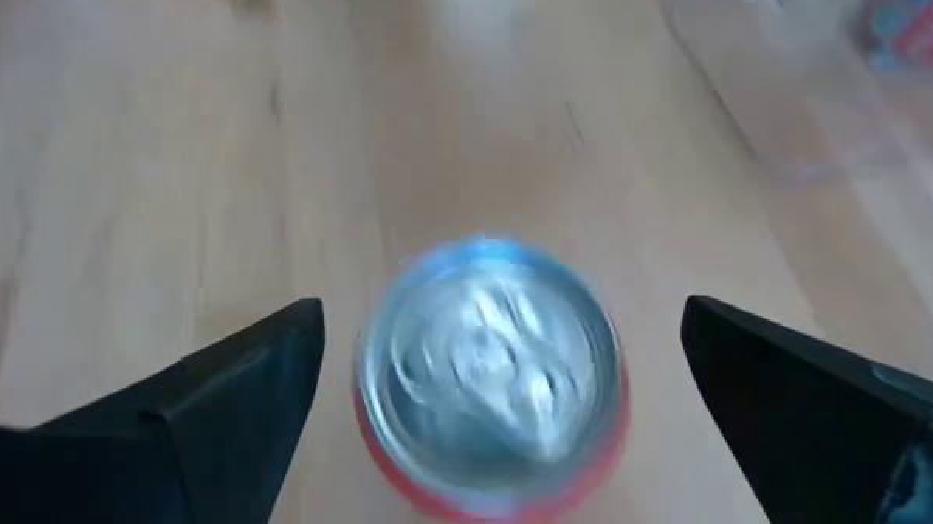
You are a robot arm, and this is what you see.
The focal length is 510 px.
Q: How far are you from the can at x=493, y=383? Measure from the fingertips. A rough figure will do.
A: 1 centimetre
